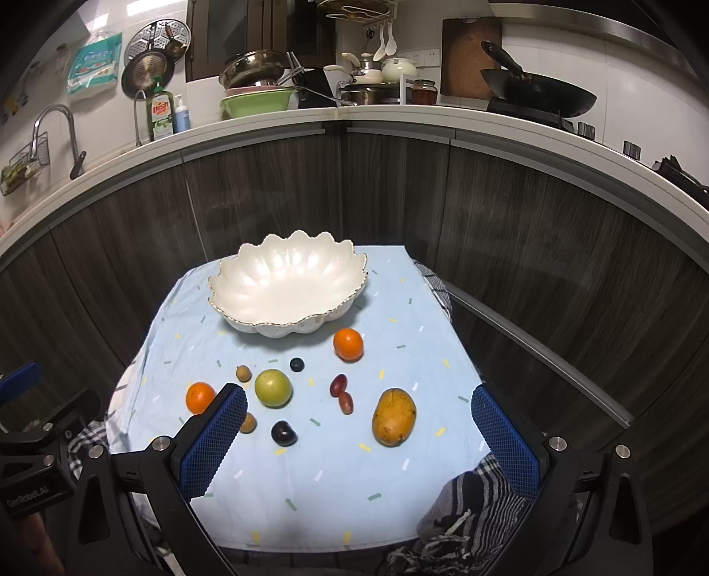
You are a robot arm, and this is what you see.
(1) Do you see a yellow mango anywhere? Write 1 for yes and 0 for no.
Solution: 1
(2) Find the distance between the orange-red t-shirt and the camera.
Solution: not in this picture
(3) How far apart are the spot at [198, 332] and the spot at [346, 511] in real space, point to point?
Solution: about 376 millimeters
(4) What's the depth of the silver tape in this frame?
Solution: not in the image
